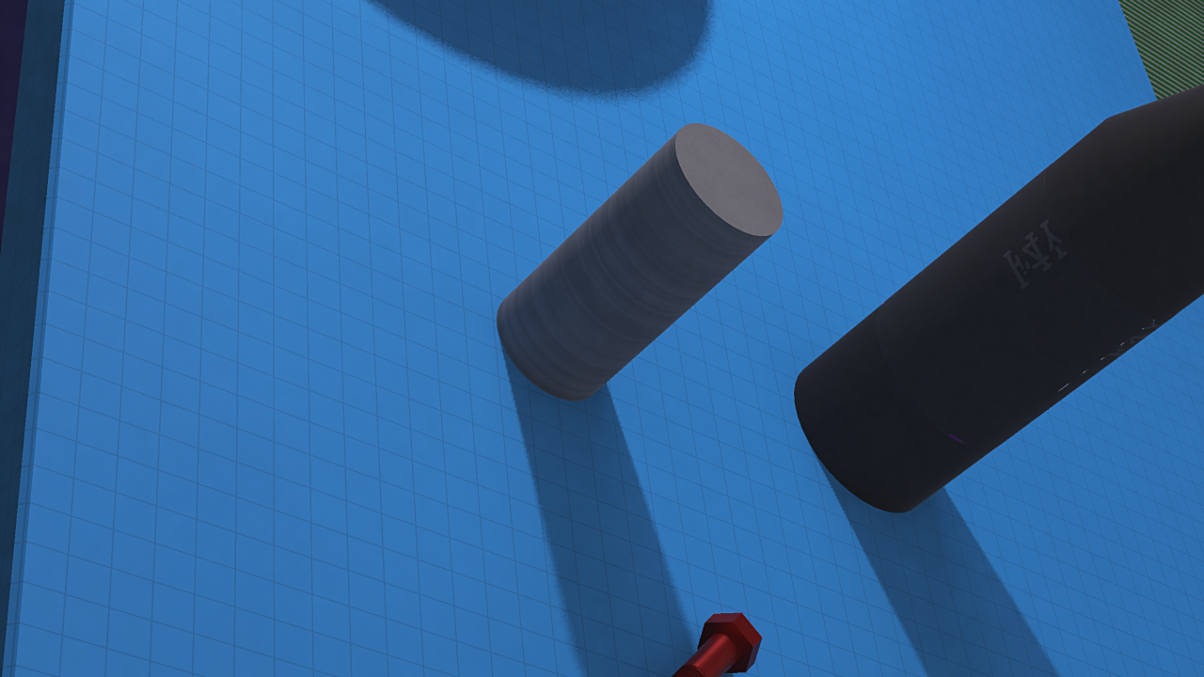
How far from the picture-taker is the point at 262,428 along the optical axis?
54.8 cm

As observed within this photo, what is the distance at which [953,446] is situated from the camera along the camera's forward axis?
687mm

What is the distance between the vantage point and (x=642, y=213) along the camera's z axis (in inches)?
23.42

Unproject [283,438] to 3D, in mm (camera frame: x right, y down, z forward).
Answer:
(-82, 26, 551)

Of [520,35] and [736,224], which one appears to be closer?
[736,224]

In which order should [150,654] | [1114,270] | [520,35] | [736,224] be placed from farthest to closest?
[520,35] → [1114,270] → [736,224] → [150,654]

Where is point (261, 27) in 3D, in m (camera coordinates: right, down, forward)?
(-0.102, -0.093, 0.647)

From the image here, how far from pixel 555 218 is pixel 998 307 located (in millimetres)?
142

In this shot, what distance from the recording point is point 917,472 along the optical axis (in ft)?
2.284

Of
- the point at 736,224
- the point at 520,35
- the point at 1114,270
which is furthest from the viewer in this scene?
the point at 520,35

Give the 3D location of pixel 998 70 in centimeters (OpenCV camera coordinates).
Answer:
(18.2, -12.3, 98.8)

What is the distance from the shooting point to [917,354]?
2.222 feet

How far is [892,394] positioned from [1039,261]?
0.068 meters

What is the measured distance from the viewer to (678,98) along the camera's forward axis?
78.4 cm

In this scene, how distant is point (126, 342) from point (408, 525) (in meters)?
0.087

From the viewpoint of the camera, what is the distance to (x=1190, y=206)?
2.046 feet

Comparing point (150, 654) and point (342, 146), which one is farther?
point (342, 146)

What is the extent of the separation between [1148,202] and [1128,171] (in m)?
0.011

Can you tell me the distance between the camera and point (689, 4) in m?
0.832

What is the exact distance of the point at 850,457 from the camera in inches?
27.49

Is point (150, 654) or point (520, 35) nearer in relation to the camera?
point (150, 654)

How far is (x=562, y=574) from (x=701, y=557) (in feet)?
0.195
